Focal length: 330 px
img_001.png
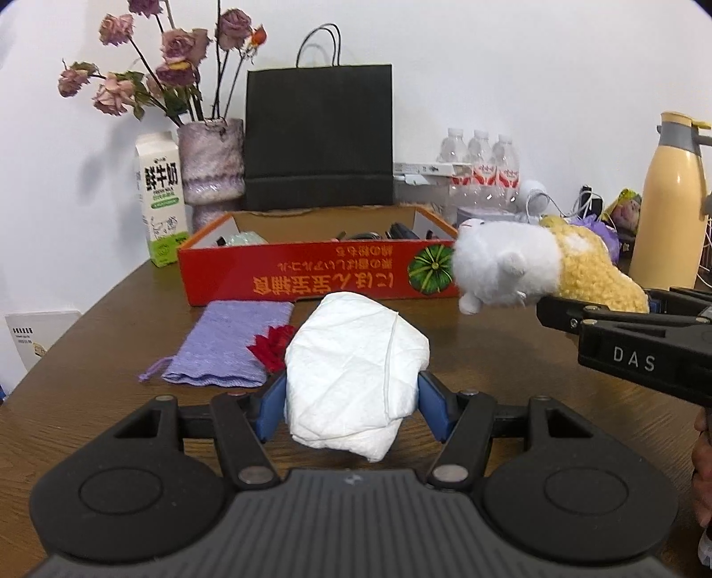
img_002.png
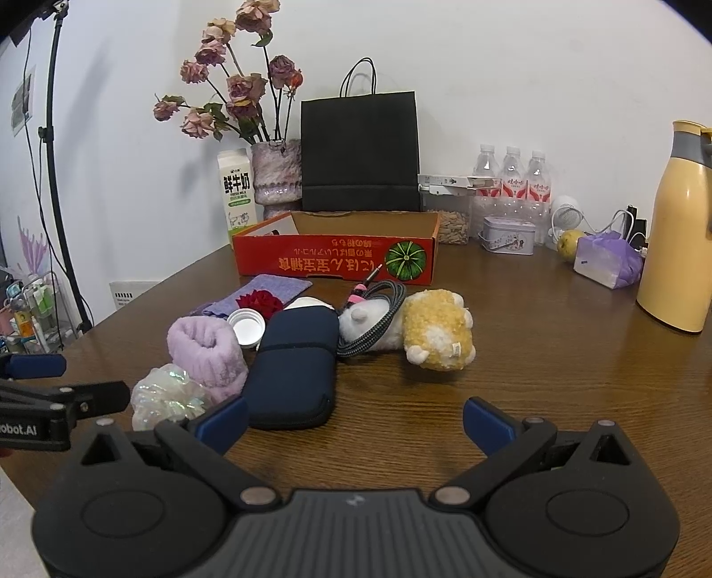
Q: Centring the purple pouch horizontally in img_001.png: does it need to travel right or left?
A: right
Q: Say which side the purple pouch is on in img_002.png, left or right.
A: right
